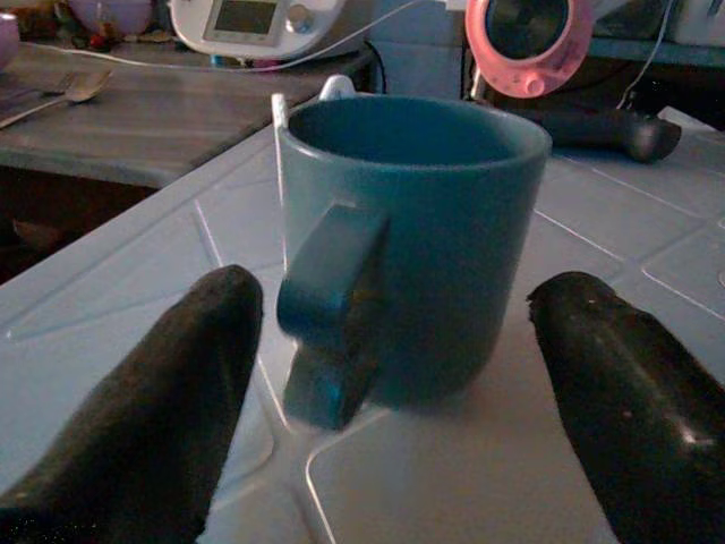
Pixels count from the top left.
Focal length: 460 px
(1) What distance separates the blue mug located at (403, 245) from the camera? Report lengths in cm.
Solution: 9.7
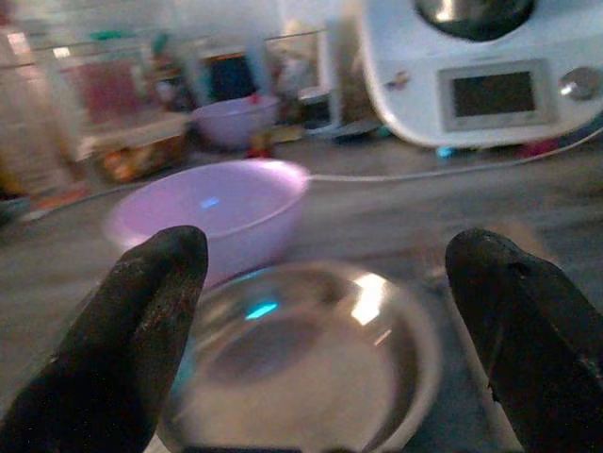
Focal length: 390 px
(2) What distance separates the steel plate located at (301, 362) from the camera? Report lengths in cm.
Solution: 20.7
